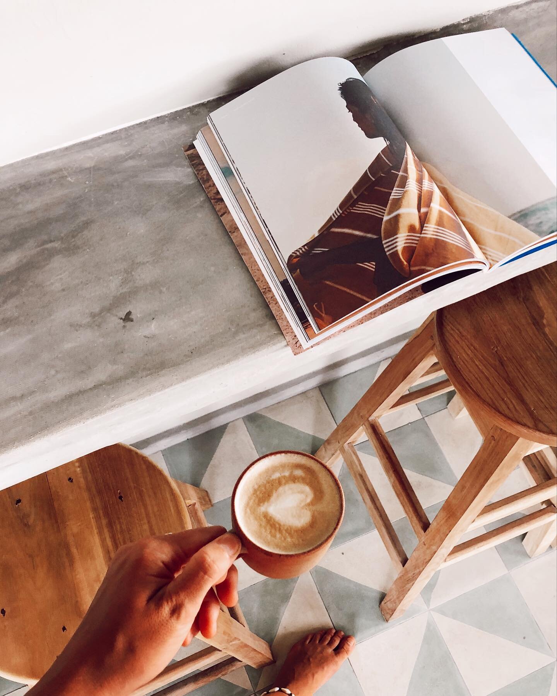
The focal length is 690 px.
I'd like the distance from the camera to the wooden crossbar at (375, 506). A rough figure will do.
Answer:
~100 cm
